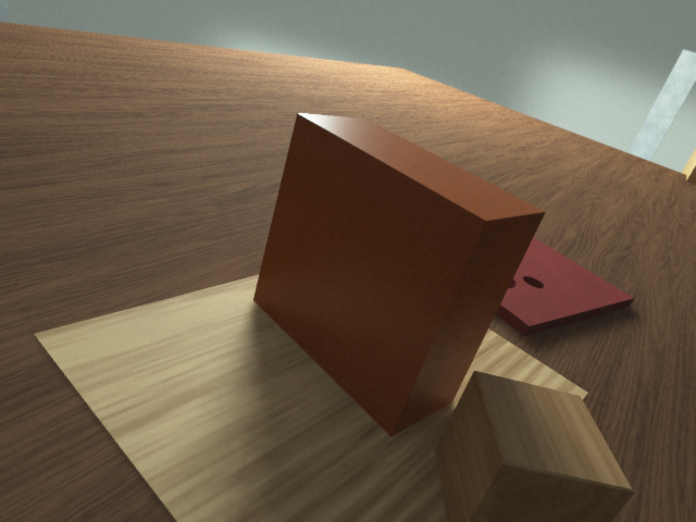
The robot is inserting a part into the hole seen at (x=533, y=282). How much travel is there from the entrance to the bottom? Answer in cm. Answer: Around 0.6 centimeters.
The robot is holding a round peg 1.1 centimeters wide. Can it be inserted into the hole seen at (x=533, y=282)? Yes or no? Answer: Yes.
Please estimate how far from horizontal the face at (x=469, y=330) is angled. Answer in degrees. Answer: Around 90°.
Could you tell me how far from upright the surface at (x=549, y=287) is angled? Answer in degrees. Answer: Around 89°.
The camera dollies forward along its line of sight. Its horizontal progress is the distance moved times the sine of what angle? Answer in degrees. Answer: Around 64°.
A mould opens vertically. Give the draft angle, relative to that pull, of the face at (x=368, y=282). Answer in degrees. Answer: Around 0°.
